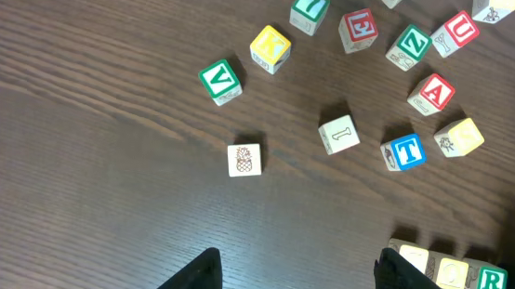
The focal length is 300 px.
Left or right of the gripper: the plain-topped cube at 336,131? -> Right.
Left or right of the gripper: the yellow-topped cube at 270,45? -> Left.
how much up/down does the arm need to go, in the gripper frame, to face the yellow-topped cube at 270,45 straight on
Roughly is fine. -> Up by 42 millimetres.
